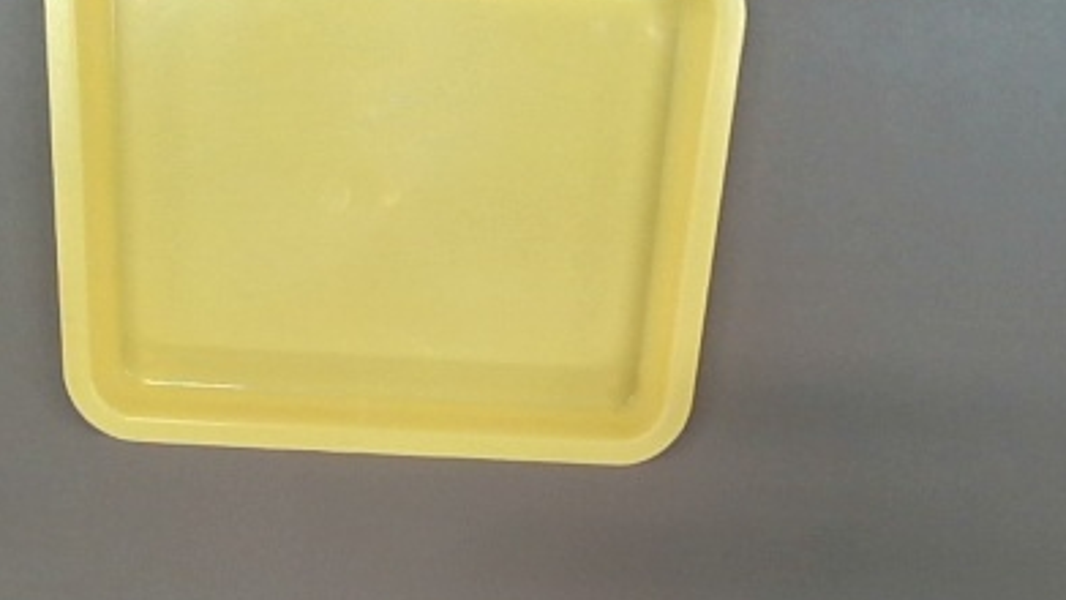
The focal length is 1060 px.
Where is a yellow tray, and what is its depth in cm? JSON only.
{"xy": [391, 178], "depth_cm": 55.2}
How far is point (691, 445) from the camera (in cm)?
60.3
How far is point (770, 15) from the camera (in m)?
0.53
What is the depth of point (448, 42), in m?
0.53
